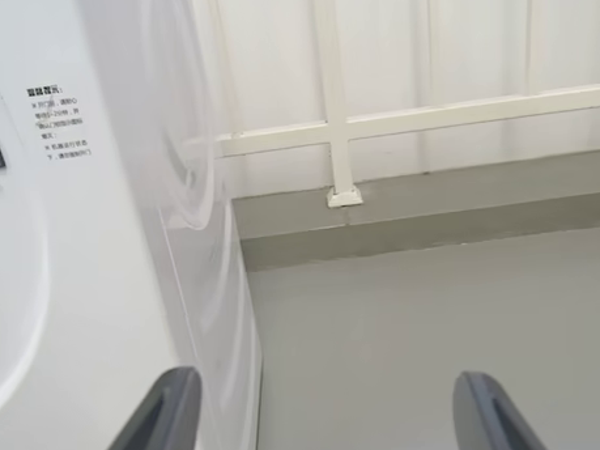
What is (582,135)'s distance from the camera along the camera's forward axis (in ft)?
4.528

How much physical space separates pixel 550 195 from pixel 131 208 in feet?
3.179

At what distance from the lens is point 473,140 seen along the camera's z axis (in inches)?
54.15

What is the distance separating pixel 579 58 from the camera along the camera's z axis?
4.053 ft

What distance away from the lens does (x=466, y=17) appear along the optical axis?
1.201 metres

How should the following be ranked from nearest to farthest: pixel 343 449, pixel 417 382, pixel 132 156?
pixel 132 156 < pixel 343 449 < pixel 417 382

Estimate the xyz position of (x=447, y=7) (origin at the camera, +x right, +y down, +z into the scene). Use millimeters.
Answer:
(267, -392, 1193)

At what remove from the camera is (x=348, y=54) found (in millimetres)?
1215

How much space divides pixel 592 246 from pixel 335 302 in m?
0.476

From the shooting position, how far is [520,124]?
1366 millimetres

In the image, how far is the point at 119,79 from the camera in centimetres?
43.6

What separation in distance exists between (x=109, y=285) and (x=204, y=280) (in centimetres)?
15.9

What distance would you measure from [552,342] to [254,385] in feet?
1.412

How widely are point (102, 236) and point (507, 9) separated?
99.9 centimetres

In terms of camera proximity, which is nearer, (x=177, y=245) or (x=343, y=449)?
(x=177, y=245)

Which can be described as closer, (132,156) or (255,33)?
(132,156)

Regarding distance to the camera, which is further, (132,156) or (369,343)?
(369,343)

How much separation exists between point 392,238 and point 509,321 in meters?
0.311

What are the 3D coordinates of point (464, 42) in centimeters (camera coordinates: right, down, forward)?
(30.5, -33.6, 121.7)

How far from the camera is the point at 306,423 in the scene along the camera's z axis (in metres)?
0.810

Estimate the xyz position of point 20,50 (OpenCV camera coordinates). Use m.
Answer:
(-0.166, -0.103, 0.389)

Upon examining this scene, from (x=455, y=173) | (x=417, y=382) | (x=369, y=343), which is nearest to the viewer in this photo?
(x=417, y=382)

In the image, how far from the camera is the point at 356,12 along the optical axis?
1189mm
